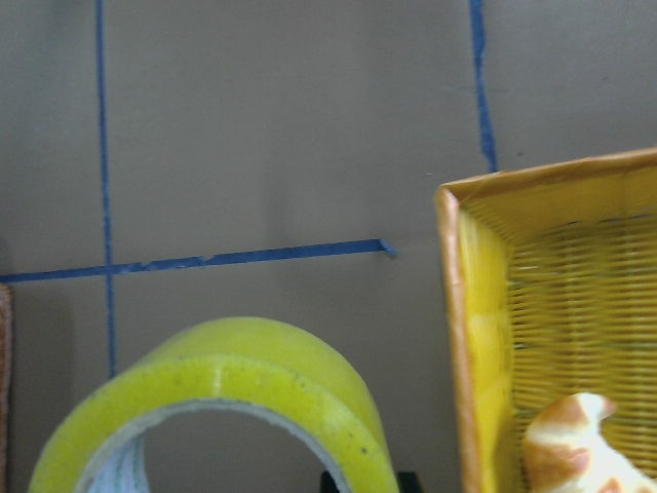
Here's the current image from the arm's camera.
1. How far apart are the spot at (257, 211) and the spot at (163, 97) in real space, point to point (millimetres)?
~170 mm
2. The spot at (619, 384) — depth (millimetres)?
~306 mm
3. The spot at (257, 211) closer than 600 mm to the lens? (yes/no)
Yes
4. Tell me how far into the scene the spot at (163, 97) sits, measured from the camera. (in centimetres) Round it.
~49 cm
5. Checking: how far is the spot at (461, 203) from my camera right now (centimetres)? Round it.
~30 cm
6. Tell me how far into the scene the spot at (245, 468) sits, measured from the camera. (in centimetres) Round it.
~43 cm
